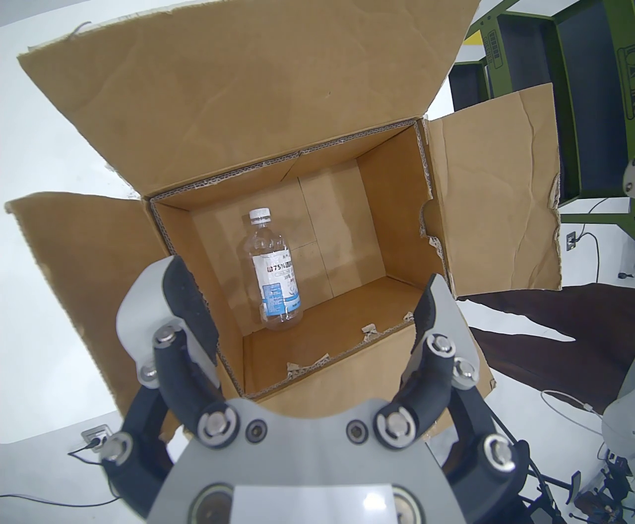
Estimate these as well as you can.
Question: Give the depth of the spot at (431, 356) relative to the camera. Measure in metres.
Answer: About 0.081 metres

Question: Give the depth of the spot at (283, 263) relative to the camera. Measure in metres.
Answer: About 0.344 metres

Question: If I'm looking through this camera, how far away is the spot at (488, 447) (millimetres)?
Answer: About 64 millimetres

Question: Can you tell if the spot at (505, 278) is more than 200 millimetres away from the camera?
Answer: Yes

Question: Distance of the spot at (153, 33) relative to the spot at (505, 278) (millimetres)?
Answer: About 402 millimetres

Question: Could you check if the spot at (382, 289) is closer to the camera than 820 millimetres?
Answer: Yes

